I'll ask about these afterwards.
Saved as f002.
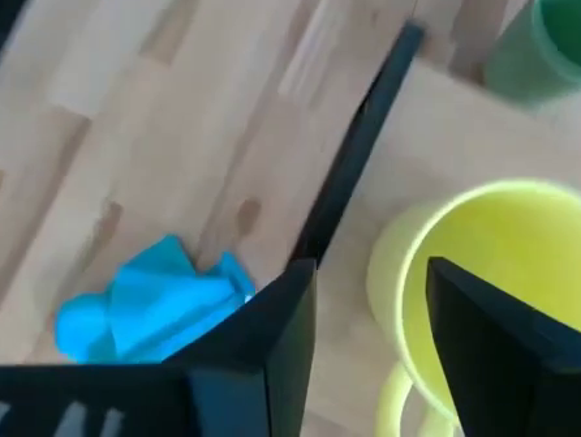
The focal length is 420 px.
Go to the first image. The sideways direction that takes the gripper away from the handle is left.
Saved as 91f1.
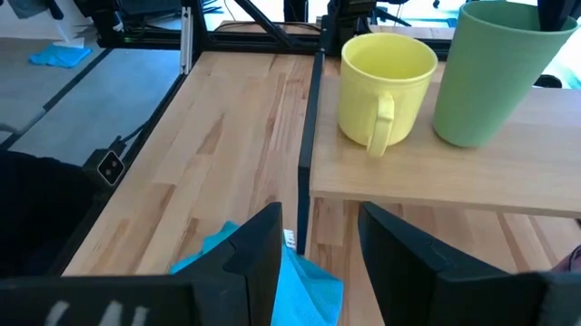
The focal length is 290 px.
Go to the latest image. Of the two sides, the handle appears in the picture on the right.
